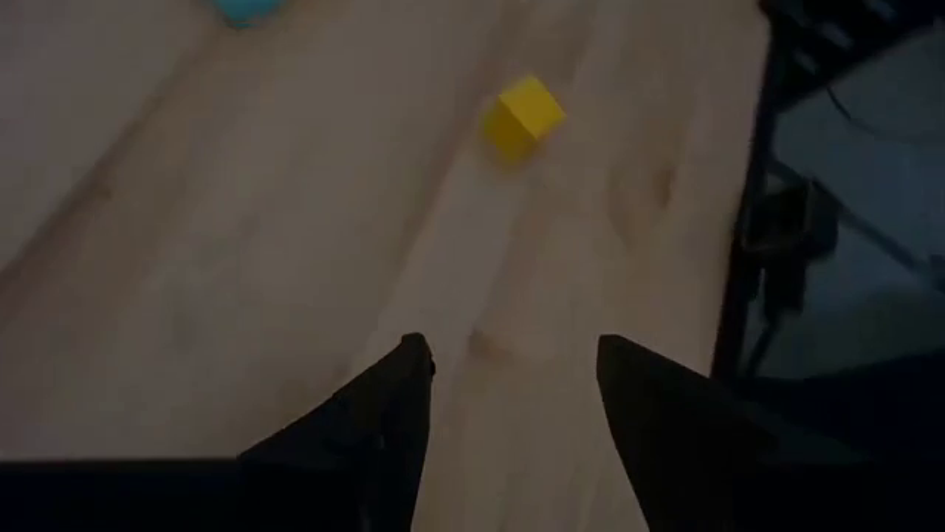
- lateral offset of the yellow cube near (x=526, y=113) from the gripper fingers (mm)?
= 16 to the right
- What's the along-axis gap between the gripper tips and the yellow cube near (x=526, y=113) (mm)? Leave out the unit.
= 175
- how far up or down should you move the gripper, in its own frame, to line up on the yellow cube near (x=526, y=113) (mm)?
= 47 up
